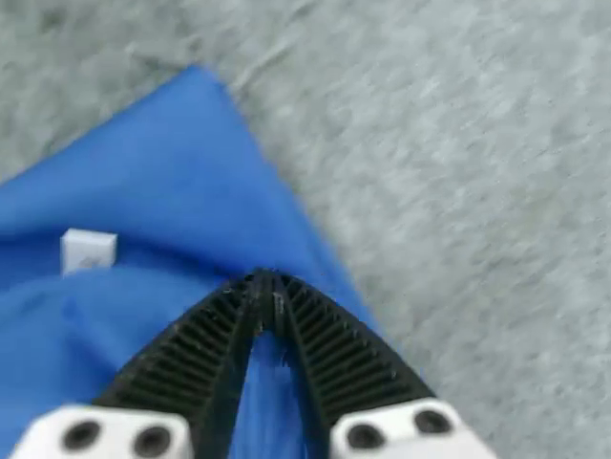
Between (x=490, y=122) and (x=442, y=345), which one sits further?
(x=442, y=345)

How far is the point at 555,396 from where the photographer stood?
0.191 m

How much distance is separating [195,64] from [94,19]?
0.031 m

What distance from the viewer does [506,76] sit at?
0.144 m

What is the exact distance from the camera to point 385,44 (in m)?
0.137

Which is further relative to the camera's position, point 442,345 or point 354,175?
point 442,345

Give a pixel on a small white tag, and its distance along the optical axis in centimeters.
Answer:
[89, 251], 13.9 centimeters

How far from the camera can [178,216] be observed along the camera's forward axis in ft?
0.456

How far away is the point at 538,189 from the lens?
0.158 m

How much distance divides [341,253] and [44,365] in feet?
0.351

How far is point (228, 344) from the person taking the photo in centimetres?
10.2

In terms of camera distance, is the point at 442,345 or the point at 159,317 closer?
the point at 159,317

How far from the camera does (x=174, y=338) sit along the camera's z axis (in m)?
0.101

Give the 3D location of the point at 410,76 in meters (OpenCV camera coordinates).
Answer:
(0.036, -0.048, 0.141)

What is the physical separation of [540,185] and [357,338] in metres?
0.099

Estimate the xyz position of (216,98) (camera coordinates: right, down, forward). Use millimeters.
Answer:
(-26, -39, 134)

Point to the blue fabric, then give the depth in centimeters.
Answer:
(115, 191), 13.5 centimeters

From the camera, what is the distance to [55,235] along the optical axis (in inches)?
5.47

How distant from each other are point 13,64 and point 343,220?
0.114 metres
